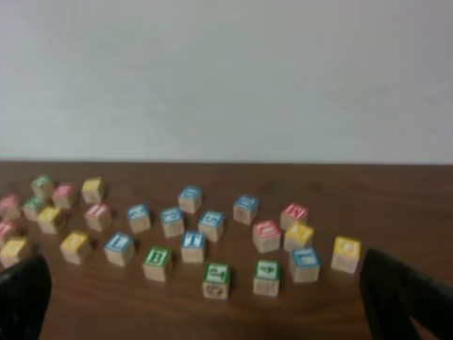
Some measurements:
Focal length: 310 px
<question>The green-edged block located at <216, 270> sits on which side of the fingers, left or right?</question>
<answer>I'd say right.</answer>
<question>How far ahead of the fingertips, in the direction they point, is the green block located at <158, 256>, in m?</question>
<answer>That'd be 0.256 metres.</answer>
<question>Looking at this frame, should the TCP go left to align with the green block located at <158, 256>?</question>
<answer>yep</answer>
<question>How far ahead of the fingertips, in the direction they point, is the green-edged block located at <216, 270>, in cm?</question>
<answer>22.7 centimetres along the approach axis.</answer>
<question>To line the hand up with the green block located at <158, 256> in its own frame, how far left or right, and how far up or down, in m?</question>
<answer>The alignment correction needed for the green block located at <158, 256> in the gripper frame is 0.058 metres left and 0.210 metres down.</answer>
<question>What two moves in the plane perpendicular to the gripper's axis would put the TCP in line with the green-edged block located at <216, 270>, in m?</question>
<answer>The gripper should go 0.020 metres right and 0.207 metres down.</answer>
